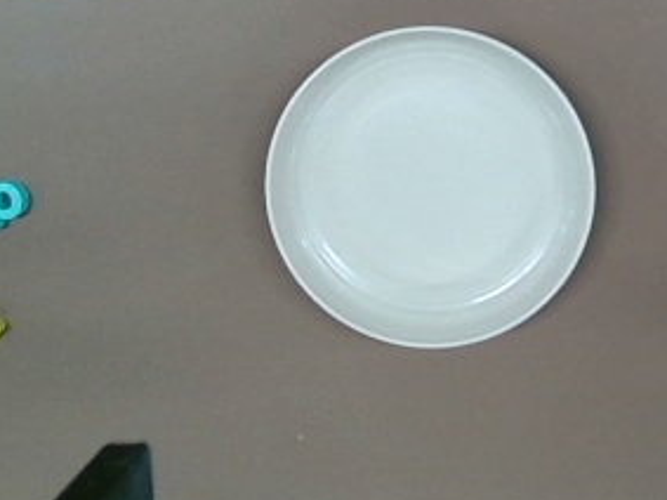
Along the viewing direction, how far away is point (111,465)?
15.2 centimeters

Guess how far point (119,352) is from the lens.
64.2 centimeters

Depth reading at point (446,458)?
62.3 centimeters

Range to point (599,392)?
59.0 centimeters

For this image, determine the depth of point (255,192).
59.3 centimeters

